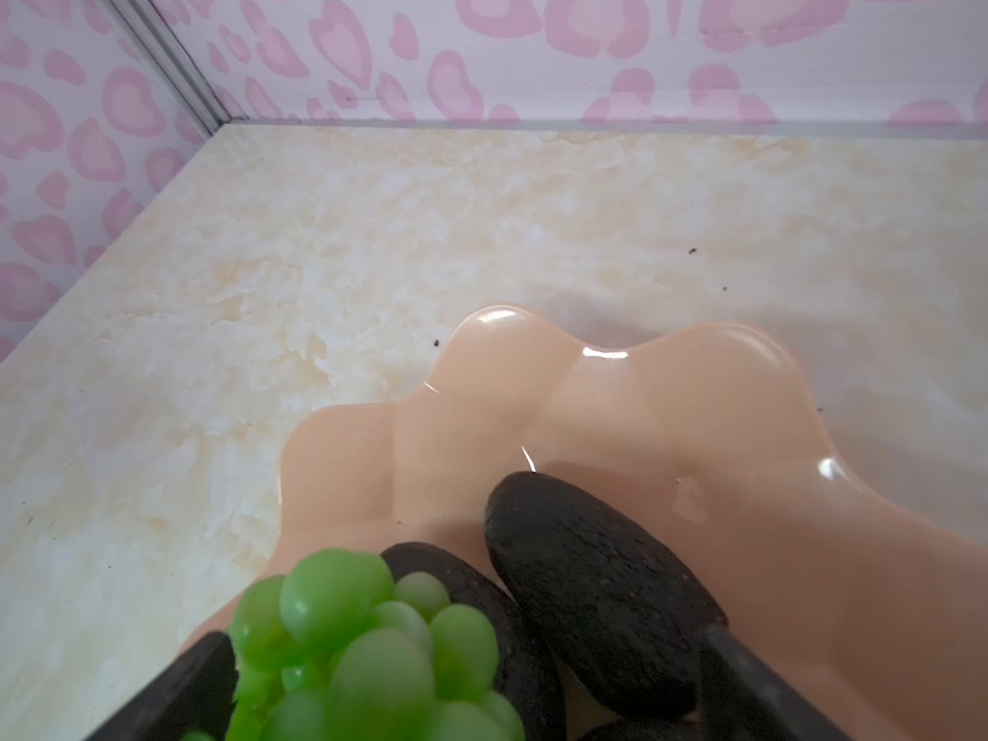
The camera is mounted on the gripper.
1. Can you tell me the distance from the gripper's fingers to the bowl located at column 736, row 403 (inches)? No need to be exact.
5
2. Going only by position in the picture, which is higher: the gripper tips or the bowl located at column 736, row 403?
the bowl located at column 736, row 403
